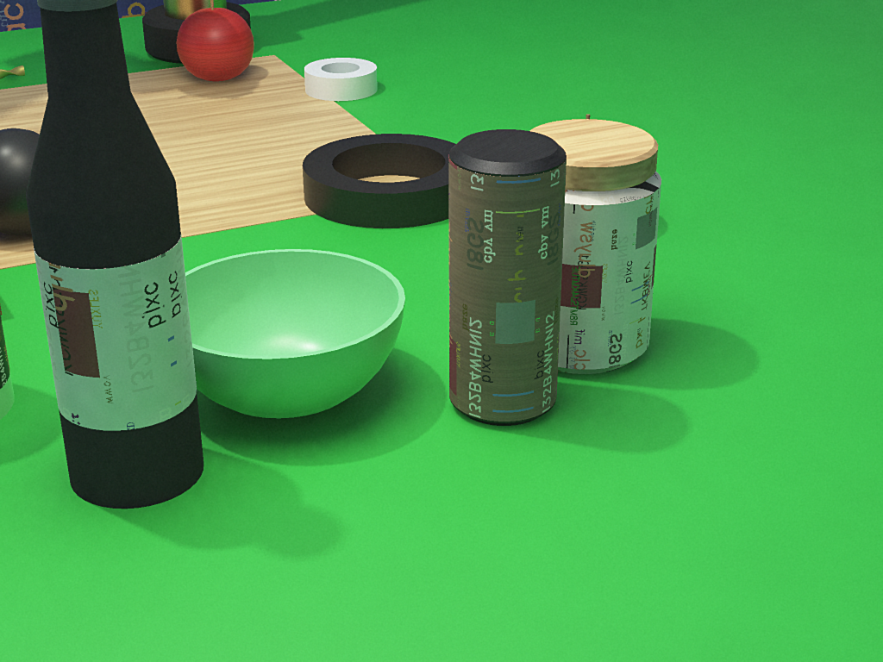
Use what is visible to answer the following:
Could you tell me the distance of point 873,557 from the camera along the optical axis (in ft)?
1.827

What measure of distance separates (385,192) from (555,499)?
319 mm

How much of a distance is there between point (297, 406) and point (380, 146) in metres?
0.352

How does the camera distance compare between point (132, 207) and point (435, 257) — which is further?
point (435, 257)

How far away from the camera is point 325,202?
34.40 inches

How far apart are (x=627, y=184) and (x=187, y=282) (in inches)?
8.87

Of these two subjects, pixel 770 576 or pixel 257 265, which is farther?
pixel 257 265

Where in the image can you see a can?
(505,274)

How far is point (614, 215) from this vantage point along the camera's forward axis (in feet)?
2.133

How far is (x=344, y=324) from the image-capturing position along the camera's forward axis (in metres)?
0.705

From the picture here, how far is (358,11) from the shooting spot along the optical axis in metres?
1.366

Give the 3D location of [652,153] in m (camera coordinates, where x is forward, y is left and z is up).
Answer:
(0.656, -0.102, 0.086)

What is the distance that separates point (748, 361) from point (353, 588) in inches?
10.68

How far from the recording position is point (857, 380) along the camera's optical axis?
68.8 cm

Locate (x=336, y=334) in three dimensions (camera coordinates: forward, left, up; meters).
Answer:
(0.705, 0.055, -0.002)

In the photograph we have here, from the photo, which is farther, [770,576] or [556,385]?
[556,385]

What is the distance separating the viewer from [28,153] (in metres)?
0.822

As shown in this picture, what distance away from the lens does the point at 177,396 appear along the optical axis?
580 mm
